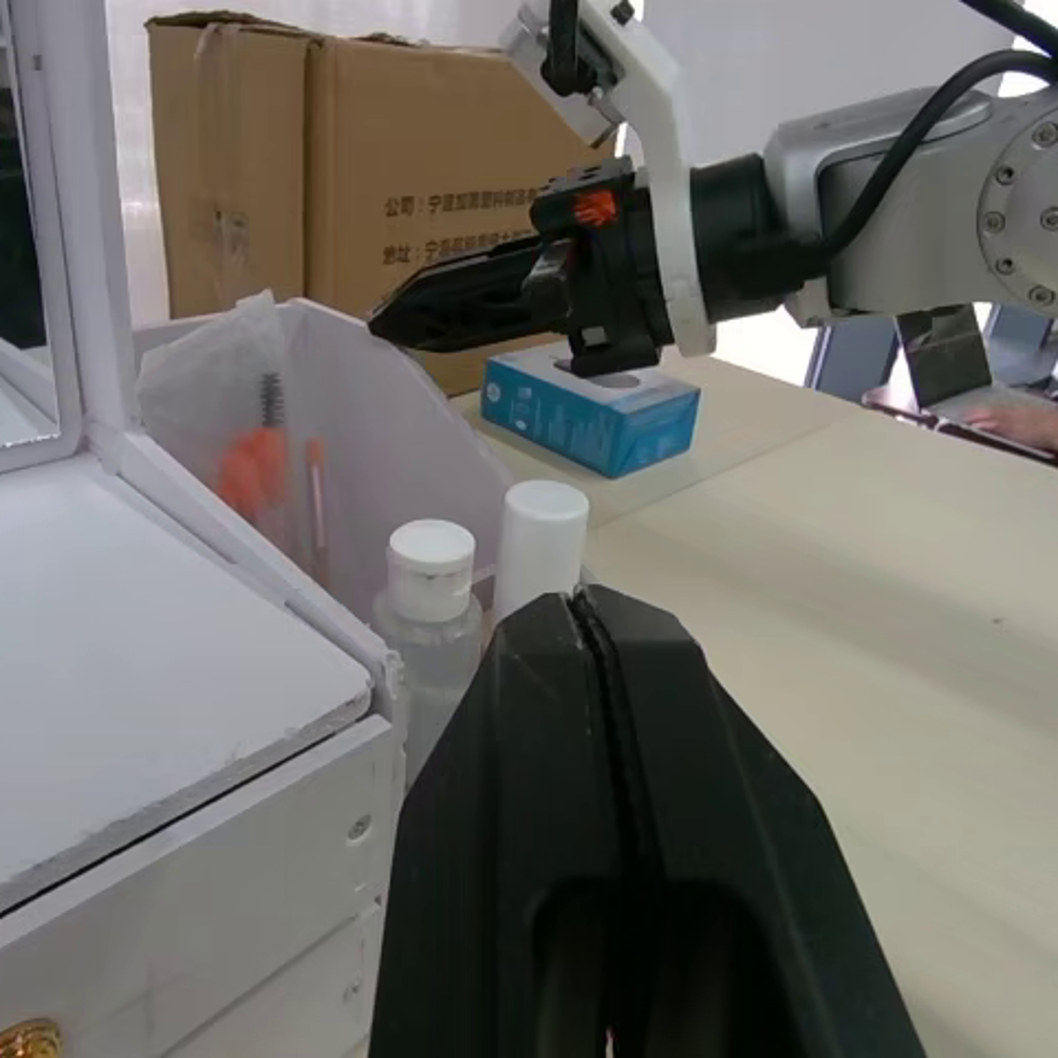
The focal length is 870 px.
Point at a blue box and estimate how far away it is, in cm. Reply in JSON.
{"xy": [616, 424], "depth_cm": 52.9}
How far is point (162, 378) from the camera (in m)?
0.292
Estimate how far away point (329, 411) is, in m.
0.332
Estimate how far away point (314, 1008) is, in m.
0.201
